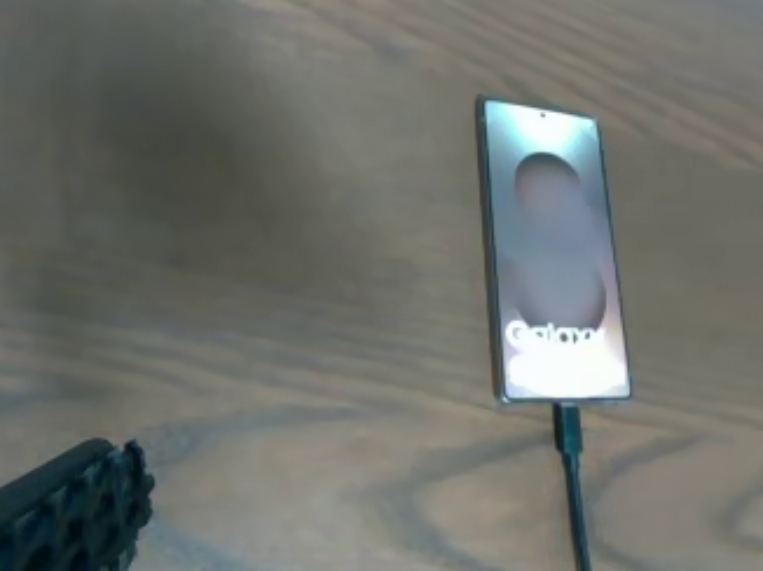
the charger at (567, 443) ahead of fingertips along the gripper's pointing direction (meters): 0.21
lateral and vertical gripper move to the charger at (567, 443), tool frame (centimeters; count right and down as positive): (5, 19)
